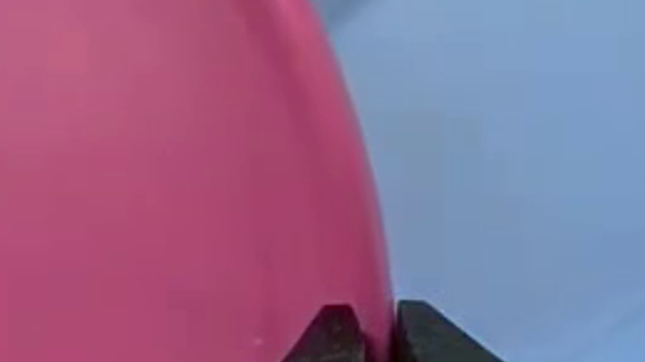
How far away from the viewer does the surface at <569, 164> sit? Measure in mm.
212

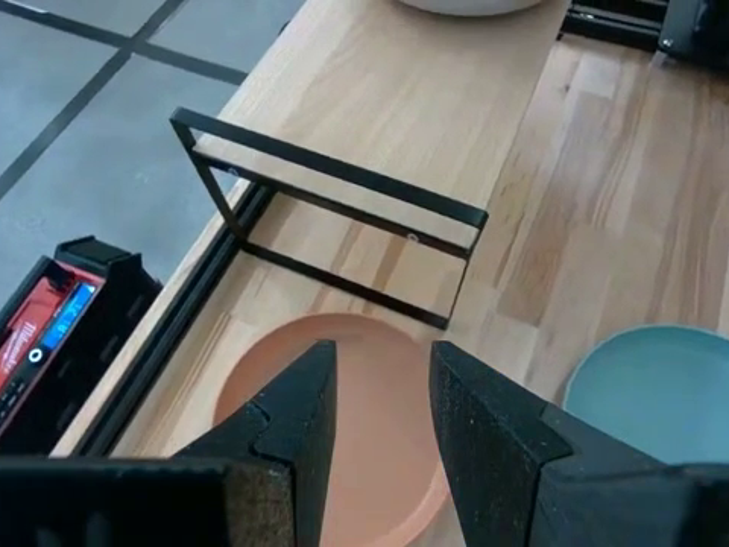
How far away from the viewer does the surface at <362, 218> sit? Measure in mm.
310

